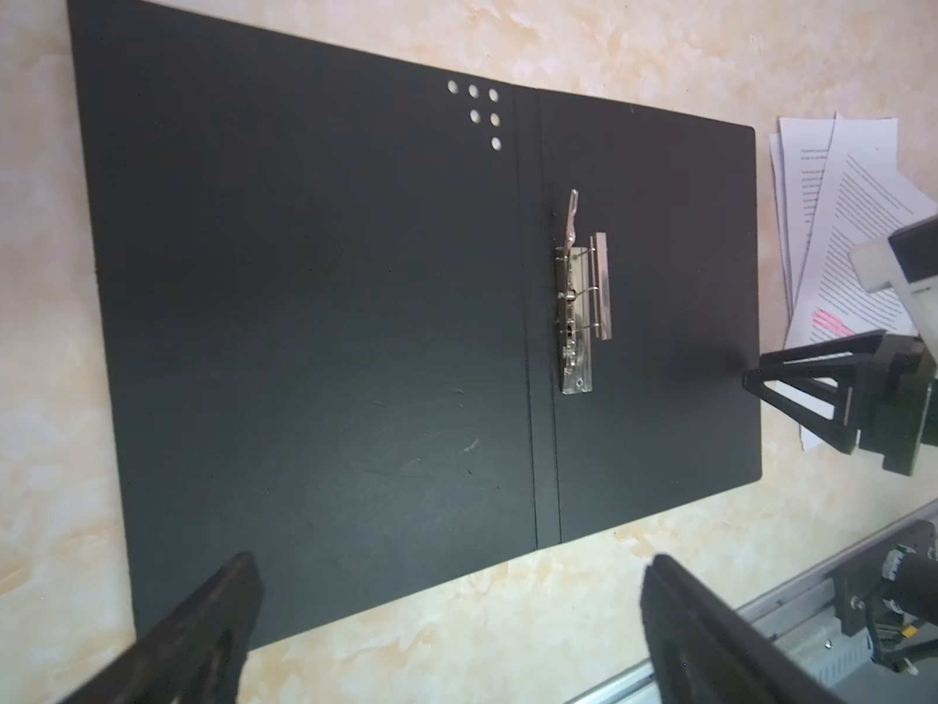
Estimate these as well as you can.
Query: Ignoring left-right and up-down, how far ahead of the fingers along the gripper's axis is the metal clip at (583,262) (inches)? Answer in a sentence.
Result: The axial distance from the jaws to the metal clip at (583,262) is 8.5 inches.
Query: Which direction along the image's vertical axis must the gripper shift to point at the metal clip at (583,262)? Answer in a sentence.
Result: To aim directly at the metal clip at (583,262), the end effector must shift, in its own camera frame, up.
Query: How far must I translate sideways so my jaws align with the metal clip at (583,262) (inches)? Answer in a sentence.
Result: Laterally, the metal clip at (583,262) lies away from the gripper tips by 3.9 inches right.
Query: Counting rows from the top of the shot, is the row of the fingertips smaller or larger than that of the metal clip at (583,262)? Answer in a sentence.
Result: The row number is larger for the fingertips.
